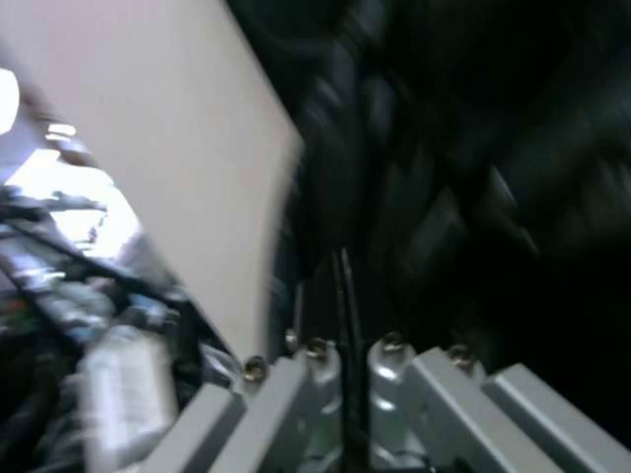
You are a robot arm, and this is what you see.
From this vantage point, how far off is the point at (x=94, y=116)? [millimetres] Roughly 525 millimetres.
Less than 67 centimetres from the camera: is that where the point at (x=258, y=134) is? Yes.
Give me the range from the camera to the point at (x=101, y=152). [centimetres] Approximately 55.7 centimetres.
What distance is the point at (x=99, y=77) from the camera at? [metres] It's about 0.488 metres away.
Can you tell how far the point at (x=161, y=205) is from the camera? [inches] About 22.7 inches from the camera.
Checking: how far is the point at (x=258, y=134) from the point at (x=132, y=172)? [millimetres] Roughly 259 millimetres in a straight line.
